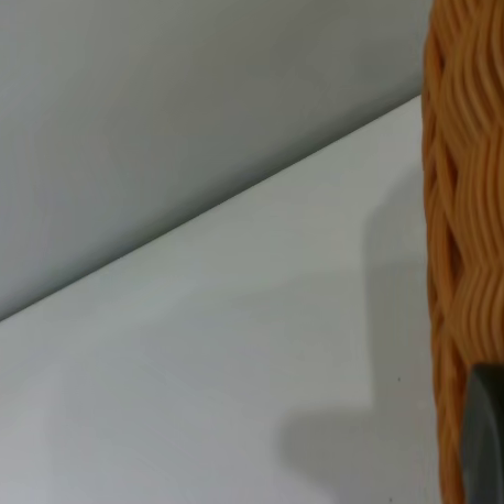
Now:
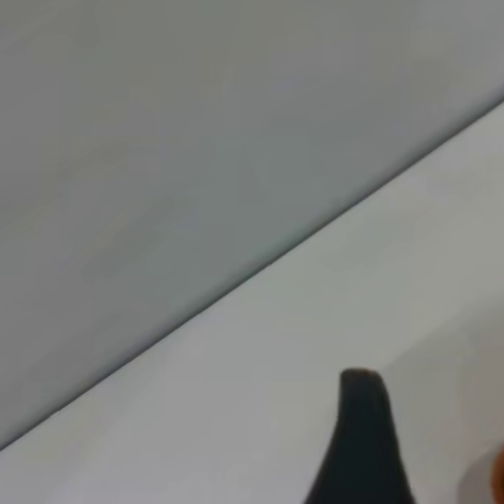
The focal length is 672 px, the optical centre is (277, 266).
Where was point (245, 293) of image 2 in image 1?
[283, 181]
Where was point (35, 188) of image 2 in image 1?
out of view
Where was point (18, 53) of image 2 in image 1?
out of view
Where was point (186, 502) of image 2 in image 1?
[142, 499]
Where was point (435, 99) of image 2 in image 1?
out of view
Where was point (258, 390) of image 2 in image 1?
[279, 339]
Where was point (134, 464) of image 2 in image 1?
[76, 425]
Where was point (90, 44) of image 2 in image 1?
out of view
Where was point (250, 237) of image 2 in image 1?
[301, 90]
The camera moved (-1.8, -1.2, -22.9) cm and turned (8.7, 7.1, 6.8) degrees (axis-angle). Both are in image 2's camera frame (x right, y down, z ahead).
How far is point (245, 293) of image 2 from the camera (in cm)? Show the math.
Match in image 1: (283, 181)
Lens distortion: small
Without the rotation = (283, 181) rotated by (-8.7, -7.1, -6.8) degrees = (196, 288)
Disparity in x = 196 - 245 = -49 px
Pixels from centre = 196 - 277 = -81 px
Depth = (focal length * move right - pixels from centre * move ahead) / disparity = (672 * (-1.8) - (-81) * (-22.9)) / (-49) = (-1209.6 - 1854.9) / (-49) = -3064.5 / (-49) = 62.5 cm
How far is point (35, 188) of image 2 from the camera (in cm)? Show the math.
Match in image 1: out of view, so can't triangulate
Depth ≈ 47.0 cm
